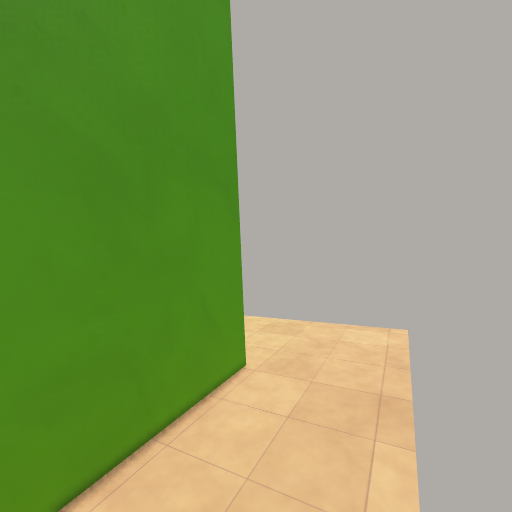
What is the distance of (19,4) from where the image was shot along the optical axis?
2.217ft

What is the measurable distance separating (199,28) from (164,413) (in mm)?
1706

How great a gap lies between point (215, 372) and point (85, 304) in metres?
0.75

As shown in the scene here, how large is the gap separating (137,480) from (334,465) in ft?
1.94

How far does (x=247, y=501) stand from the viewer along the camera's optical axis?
72.5 cm

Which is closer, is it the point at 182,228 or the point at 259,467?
the point at 259,467

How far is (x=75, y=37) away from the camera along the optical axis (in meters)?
0.79

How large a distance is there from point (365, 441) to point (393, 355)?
2.755ft

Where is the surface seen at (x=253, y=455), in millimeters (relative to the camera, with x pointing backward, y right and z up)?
(-887, -8, -650)

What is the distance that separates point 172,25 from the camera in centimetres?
113.8

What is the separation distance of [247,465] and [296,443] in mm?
187

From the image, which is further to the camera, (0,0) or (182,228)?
(182,228)

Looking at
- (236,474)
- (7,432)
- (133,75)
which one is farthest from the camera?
(133,75)

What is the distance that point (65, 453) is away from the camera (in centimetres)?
73.9

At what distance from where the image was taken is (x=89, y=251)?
0.81 metres

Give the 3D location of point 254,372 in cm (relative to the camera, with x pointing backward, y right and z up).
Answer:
(-148.7, -0.8, -63.7)

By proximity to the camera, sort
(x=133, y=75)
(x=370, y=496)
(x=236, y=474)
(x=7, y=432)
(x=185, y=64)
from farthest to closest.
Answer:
(x=185, y=64) > (x=133, y=75) > (x=236, y=474) > (x=370, y=496) > (x=7, y=432)

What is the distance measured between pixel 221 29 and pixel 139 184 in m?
1.10

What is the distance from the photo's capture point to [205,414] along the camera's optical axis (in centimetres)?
112.2

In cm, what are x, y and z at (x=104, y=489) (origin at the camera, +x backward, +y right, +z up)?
(-78.2, -43.5, -67.0)

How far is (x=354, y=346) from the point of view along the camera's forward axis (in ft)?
5.93

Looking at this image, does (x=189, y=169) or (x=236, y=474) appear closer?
(x=236, y=474)

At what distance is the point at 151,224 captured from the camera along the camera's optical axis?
101.4 cm
